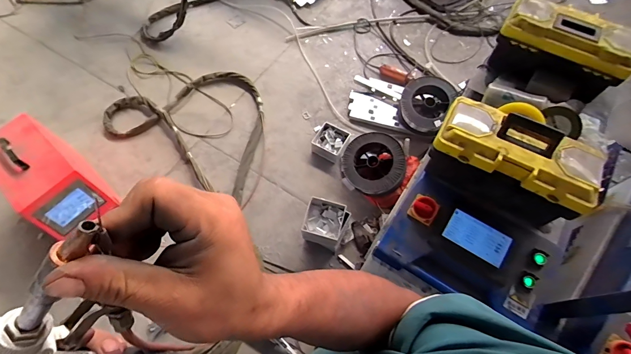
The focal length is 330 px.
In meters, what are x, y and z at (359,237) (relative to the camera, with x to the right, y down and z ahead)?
(0.201, 0.277, 1.517)

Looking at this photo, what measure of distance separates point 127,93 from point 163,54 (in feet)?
1.118

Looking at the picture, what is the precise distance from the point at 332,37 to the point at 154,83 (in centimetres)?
114.2

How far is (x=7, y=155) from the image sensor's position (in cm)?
134.7

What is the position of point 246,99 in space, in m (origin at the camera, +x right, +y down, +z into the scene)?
(-0.402, -0.455, 1.932)

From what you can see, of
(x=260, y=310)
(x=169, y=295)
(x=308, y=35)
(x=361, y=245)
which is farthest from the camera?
(x=308, y=35)

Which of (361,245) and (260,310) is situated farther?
(361,245)

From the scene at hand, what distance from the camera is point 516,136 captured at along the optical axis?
78.1 centimetres

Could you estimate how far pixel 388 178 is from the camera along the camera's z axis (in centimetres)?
159.3

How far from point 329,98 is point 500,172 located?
4.135 ft

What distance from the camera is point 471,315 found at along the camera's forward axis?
0.320m

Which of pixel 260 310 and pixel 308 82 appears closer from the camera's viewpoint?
pixel 260 310

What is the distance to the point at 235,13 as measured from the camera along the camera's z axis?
90.40 inches

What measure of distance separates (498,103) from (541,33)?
0.213m

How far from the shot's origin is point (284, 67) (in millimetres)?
2032

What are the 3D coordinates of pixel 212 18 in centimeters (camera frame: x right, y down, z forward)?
(-70.0, -107.2, 224.0)

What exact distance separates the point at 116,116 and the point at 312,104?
112.1 centimetres

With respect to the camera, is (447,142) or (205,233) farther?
(447,142)

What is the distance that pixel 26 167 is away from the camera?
1.369 meters

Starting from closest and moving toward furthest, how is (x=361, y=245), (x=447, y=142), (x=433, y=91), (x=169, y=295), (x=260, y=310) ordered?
(x=169, y=295) < (x=260, y=310) < (x=447, y=142) < (x=361, y=245) < (x=433, y=91)

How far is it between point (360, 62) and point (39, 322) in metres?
2.090

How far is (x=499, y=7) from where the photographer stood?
7.702 feet

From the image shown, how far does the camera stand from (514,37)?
99.0cm
